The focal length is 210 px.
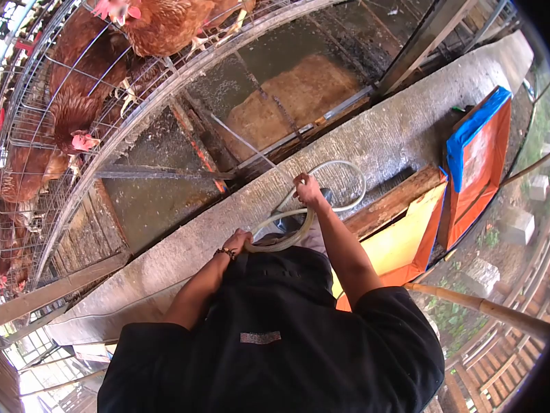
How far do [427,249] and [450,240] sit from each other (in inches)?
16.65

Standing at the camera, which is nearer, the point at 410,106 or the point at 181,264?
the point at 410,106

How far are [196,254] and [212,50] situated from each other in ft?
4.534

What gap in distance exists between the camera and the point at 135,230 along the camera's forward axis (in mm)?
1656

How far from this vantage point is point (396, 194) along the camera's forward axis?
41.89 inches

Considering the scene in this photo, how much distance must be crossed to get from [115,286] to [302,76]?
2.718m

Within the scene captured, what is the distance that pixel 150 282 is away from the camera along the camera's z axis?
154.5cm

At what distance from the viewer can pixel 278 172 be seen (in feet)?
4.295

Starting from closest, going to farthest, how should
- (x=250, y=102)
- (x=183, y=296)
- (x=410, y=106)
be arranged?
(x=183, y=296)
(x=410, y=106)
(x=250, y=102)

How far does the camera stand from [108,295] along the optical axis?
159.1cm

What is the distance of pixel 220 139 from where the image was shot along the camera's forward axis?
1606mm

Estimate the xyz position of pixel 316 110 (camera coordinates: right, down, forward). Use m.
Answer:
(0.365, -0.798, 1.634)

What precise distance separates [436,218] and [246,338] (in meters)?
1.513

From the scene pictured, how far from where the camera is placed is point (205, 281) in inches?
16.89

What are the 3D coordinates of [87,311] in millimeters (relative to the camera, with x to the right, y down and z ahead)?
(-2478, 1495, 1739)

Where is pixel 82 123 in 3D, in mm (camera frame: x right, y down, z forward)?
(-359, -156, 249)

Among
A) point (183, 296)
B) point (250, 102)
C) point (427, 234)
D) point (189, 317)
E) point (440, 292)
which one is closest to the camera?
point (189, 317)

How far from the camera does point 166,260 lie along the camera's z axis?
4.868 ft

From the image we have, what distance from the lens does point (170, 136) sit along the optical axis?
1494mm

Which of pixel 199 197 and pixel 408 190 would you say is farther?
pixel 199 197

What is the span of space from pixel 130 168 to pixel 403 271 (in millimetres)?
2222

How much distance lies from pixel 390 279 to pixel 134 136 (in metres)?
2.216

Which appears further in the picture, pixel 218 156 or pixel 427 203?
pixel 218 156
